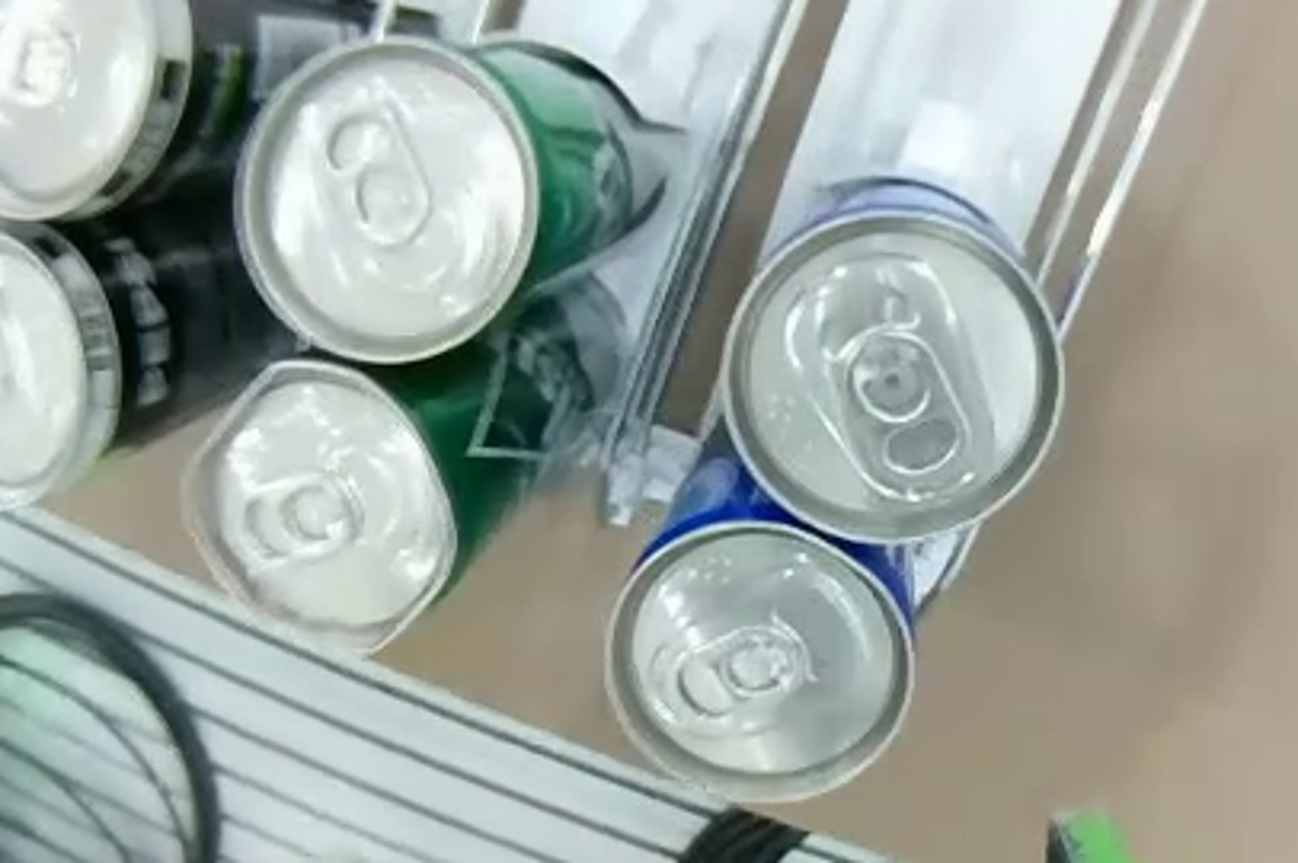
Query: If the green can located at (350,490) must leave the photo by the nearest side, which way does it travel, left or right?
Result: Left.
Query: If you scanned the image starting at its right edge, which would you reach last, the green can located at (350,490) or the blue can located at (762,634)?
Result: The green can.
Query: Treating the image as a 2D array with row 0 at the bottom, is the green can located at (350,490) in a lower-numbered row than the blue can located at (762,634)?
Result: No.
